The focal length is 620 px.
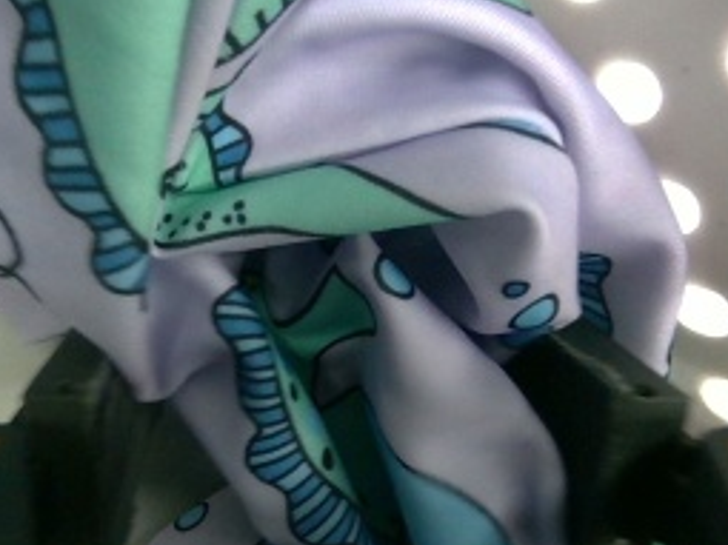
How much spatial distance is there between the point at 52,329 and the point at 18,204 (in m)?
0.022

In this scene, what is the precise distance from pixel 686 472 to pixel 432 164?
0.142 feet

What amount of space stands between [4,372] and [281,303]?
77 millimetres

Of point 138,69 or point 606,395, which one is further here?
point 606,395

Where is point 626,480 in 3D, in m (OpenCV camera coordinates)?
(0.029, 0.023, 0.073)

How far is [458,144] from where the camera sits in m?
0.063

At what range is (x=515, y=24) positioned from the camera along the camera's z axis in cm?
6.4

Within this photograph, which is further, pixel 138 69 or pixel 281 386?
pixel 281 386

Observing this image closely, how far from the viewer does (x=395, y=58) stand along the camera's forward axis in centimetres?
6.3

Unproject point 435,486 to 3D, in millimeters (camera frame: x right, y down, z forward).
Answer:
(8, 25, 73)

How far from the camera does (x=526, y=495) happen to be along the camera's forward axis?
7.6 cm

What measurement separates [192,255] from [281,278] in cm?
1.3

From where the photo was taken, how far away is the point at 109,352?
2.67 inches

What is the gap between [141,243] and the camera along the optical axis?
60mm

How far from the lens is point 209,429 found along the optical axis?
72 mm

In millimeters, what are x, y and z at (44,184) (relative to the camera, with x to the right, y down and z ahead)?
(-31, -9, 56)

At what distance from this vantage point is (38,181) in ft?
0.185

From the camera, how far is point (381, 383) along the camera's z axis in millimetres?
75

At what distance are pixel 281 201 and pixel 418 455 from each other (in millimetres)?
34

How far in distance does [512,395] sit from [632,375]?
13 mm

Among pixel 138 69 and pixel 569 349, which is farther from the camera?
pixel 569 349
